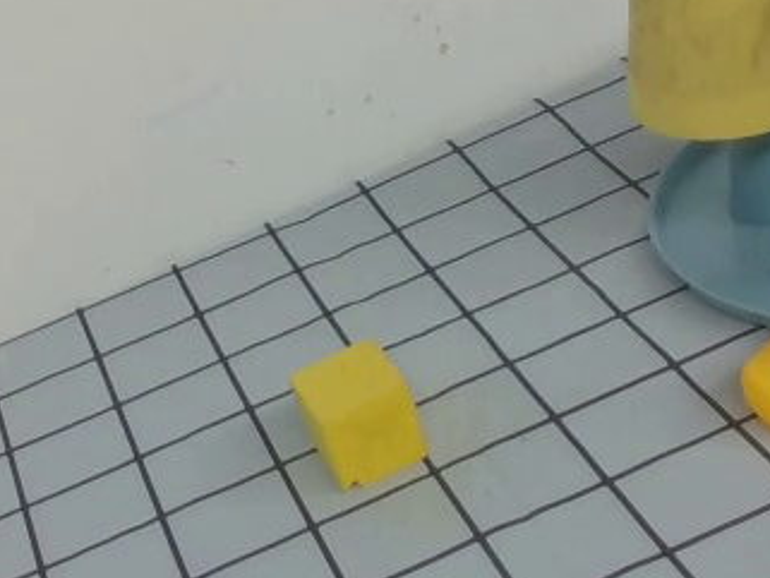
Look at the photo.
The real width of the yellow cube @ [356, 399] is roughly 3.6 centimeters.
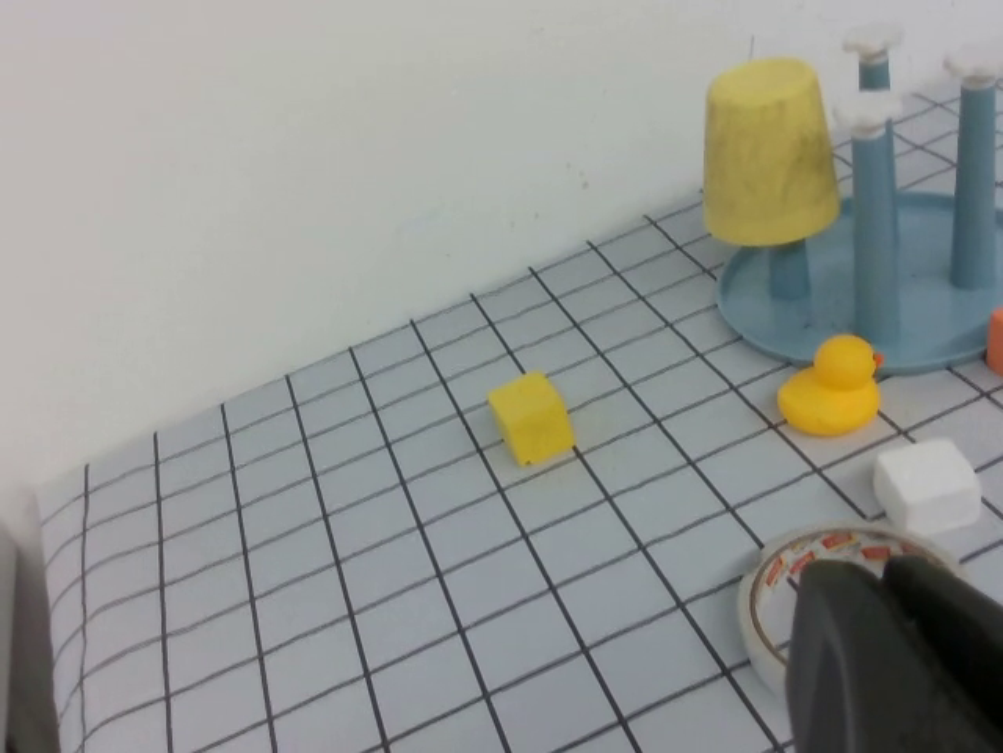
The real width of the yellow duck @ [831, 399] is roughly 5.3 centimeters.
